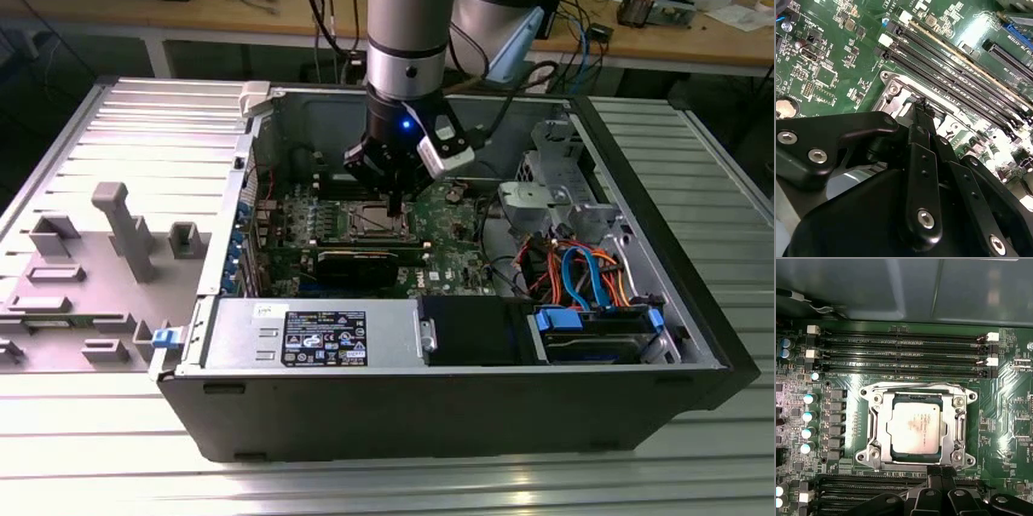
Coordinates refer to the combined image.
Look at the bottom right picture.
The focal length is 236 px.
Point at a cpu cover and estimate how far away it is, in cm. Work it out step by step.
Location: (958, 427)
Opposite edges: (867, 425), (966, 427)
Apparent size = sqrt((966 - 867)^2 + (427 - 425)^2) = 99 px
True size ≈ 8.3 cm
Distance from the camera = focal length * true size / apparent size = 236 * 8.3 / 99 = 19.8 cm
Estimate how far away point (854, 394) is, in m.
0.204
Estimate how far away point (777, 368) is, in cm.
20.5
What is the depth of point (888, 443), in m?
0.196
